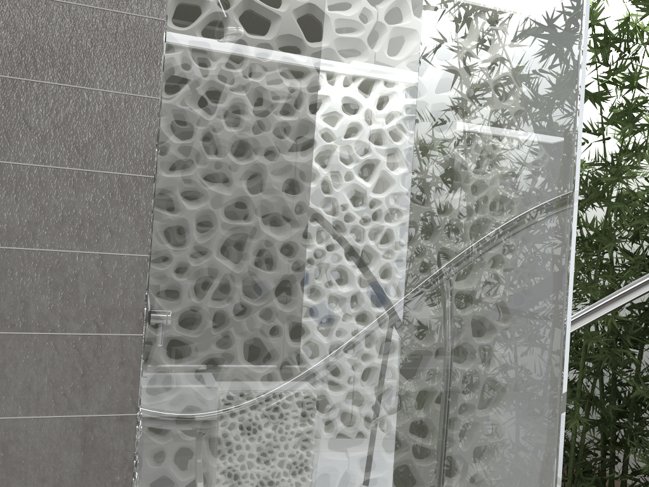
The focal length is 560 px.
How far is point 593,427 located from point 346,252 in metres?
3.44

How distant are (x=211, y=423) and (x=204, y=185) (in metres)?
0.42

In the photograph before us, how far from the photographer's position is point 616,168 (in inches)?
127

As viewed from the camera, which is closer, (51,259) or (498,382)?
(51,259)

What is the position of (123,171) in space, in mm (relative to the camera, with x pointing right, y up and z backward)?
(-334, 120, -934)

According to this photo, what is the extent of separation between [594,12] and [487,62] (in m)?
3.11

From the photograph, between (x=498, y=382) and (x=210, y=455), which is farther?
(x=498, y=382)

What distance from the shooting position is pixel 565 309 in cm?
122

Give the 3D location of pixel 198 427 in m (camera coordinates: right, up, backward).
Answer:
(-0.22, -0.32, -0.98)

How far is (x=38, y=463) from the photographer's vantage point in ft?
2.94

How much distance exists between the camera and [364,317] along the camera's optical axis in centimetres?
107

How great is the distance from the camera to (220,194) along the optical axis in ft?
3.23

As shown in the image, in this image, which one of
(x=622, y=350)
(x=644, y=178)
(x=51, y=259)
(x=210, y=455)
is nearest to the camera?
(x=51, y=259)

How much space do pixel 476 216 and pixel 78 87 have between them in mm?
773

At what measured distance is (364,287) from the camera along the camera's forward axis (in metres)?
1.07

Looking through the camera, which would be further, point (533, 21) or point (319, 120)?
point (533, 21)

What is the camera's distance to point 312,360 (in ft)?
3.41

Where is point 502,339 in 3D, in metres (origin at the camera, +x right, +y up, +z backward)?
(0.37, -0.20, -1.17)

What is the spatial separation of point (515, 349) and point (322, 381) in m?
0.43

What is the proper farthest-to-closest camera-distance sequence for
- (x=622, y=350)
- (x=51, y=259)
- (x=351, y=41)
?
(x=622, y=350) → (x=351, y=41) → (x=51, y=259)

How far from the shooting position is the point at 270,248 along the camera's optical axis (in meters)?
1.01

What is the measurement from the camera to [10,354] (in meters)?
0.88

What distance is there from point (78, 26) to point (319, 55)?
409 mm
